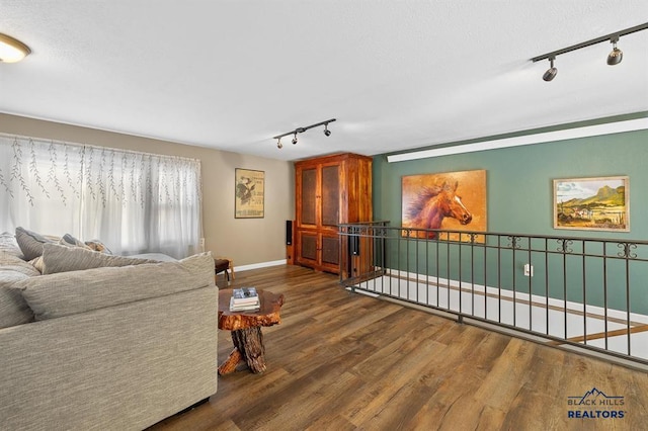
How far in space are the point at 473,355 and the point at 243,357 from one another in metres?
1.85

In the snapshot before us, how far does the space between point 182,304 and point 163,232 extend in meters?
3.17

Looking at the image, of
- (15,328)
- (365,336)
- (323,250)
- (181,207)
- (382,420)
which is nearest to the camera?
(15,328)

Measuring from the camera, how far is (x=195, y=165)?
4.43m

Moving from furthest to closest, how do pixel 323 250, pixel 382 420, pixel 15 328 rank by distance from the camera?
pixel 323 250
pixel 382 420
pixel 15 328

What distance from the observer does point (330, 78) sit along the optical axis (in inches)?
85.6

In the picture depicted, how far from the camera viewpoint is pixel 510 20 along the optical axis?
1504 mm

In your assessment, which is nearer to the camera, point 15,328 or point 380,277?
point 15,328

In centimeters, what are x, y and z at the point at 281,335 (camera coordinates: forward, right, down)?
(249, -40, 114)

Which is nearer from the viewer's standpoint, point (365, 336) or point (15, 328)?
point (15, 328)

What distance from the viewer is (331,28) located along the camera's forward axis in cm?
158

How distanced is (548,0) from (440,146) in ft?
10.3

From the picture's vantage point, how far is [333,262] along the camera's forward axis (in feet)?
16.2

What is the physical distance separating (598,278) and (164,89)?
17.0 ft

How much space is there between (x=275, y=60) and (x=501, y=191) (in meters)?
3.59

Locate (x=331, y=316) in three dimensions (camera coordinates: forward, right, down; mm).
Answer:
(2934, 85, 1128)

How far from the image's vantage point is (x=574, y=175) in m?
3.27

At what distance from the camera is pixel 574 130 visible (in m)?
3.19

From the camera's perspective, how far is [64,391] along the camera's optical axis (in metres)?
1.13

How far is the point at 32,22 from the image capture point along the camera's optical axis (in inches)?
60.3

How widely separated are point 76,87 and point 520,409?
4.18 meters

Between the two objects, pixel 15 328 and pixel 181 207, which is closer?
pixel 15 328

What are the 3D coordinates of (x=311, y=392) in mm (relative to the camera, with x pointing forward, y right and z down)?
(1719, -83, 1160)
